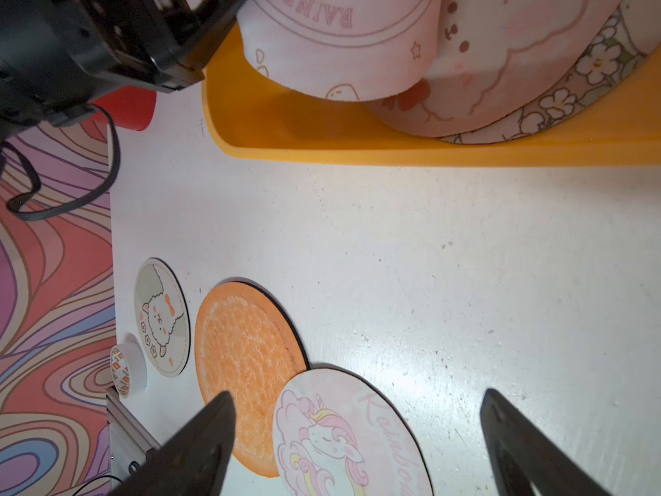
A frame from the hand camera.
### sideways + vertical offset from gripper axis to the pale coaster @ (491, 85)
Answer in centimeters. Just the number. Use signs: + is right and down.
[8.1, -9.5]

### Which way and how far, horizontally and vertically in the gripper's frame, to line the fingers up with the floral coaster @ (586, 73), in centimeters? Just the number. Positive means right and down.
[12.5, -10.0]

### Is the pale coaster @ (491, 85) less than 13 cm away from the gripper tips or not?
no

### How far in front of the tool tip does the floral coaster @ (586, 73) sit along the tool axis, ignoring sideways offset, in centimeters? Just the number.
12.0

